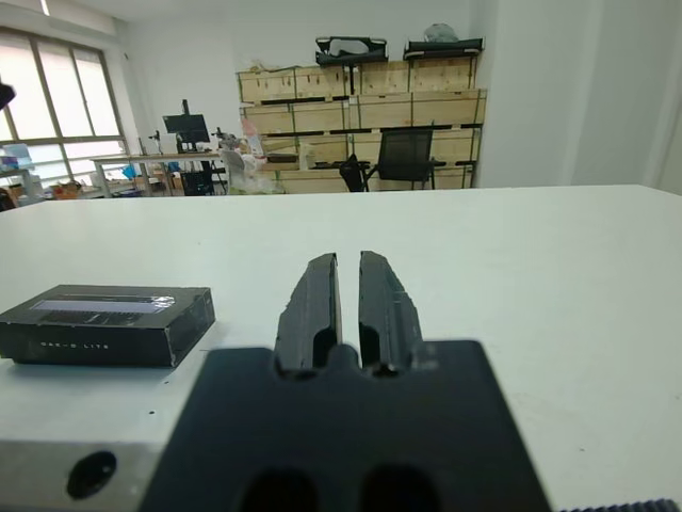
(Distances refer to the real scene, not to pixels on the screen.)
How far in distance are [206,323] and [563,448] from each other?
8.13 inches

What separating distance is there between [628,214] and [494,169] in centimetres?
218.9

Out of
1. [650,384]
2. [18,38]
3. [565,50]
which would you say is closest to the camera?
[650,384]

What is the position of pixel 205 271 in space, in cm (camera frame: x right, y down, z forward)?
(-14.6, -0.2, 31.4)

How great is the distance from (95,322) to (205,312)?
5.9 centimetres

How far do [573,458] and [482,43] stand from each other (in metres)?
3.009

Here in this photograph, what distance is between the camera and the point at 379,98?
8.363ft

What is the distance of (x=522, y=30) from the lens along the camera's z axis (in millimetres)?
2067

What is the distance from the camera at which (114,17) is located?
3901 millimetres

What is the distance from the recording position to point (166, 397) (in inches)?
6.22

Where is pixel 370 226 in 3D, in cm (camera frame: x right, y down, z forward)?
(2.6, -6.7, 45.1)

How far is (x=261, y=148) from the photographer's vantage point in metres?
3.016

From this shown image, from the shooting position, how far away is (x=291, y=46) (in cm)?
276.7

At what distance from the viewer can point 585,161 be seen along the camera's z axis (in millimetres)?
2243

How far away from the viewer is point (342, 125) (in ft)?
9.230

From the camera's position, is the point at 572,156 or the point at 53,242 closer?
the point at 53,242

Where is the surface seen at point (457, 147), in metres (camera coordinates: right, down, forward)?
(0.851, -1.018, 2.552)

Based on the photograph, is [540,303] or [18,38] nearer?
[540,303]

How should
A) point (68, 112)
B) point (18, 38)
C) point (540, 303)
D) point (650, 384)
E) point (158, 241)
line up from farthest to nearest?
point (68, 112) → point (18, 38) → point (158, 241) → point (540, 303) → point (650, 384)

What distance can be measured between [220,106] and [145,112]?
1.154 meters

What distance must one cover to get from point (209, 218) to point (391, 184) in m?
2.237

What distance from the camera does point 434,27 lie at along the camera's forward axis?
2.557 meters

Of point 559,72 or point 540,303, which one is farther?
point 559,72
